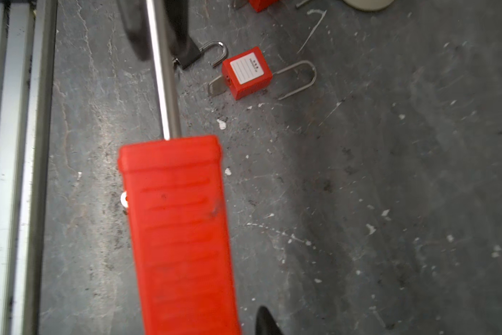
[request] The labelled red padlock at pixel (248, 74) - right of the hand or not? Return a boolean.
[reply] True
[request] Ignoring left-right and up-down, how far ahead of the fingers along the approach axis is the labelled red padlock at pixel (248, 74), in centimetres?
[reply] 22.5 cm
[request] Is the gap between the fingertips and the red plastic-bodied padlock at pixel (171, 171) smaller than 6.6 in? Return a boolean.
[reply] True
